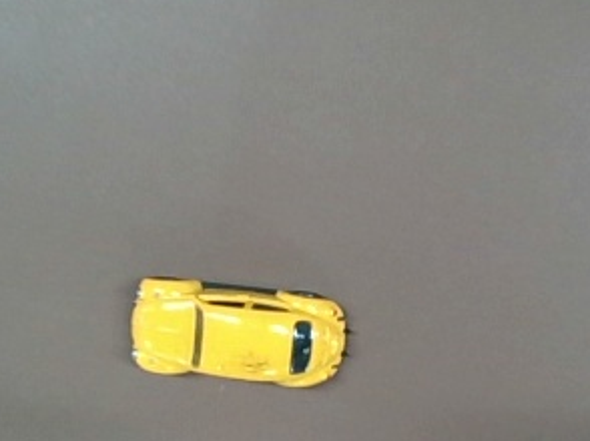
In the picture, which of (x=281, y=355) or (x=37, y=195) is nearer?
(x=281, y=355)

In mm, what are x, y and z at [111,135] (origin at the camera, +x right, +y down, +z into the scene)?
(-91, -41, 397)

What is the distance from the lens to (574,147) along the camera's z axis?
0.379 m

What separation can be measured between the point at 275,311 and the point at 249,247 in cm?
4.0

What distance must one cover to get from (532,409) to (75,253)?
0.248 metres

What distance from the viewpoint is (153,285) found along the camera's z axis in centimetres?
38.6

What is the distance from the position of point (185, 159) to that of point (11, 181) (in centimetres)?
9.0

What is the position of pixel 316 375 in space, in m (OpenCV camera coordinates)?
(0.010, 0.077, 0.380)

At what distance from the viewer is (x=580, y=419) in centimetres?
38.4

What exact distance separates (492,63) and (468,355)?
144 millimetres

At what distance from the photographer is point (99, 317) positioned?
0.402 metres

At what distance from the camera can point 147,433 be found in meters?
0.403

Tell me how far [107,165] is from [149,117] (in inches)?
1.26

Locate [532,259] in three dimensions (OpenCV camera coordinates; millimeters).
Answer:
(118, 20, 383)

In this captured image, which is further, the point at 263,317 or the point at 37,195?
the point at 37,195

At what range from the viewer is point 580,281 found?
381 millimetres

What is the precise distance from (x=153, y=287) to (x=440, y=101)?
16.7 cm

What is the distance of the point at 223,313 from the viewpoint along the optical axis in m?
0.368

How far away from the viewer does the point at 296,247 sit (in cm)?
39.3

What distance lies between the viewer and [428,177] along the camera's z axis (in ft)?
1.265
